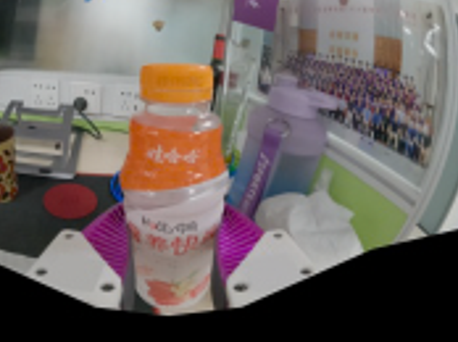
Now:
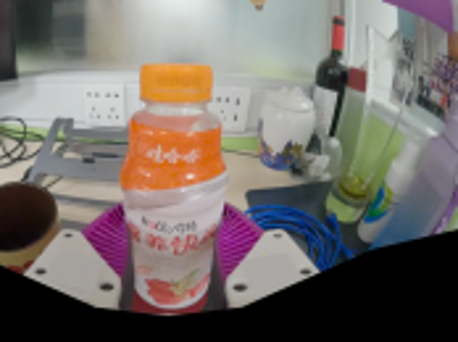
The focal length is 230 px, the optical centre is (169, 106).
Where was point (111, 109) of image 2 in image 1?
[50, 98]
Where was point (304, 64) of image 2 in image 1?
hidden
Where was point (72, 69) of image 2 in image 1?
[24, 67]
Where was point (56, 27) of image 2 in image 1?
[16, 34]
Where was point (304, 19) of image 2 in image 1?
[196, 37]
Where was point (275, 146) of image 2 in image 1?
hidden
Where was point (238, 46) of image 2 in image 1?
[141, 56]
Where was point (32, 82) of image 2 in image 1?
out of view
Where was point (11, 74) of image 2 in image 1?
out of view
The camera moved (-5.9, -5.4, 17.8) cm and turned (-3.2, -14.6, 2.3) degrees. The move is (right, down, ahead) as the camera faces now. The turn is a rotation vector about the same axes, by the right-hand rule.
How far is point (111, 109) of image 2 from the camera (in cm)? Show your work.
Same point in image 1: (50, 98)
Lens distortion: too large to triangulate
Estimated depth ≈ 43.7 cm
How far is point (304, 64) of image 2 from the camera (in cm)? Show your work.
Same point in image 1: hidden, so can't triangulate
Estimated depth ≈ 42.5 cm
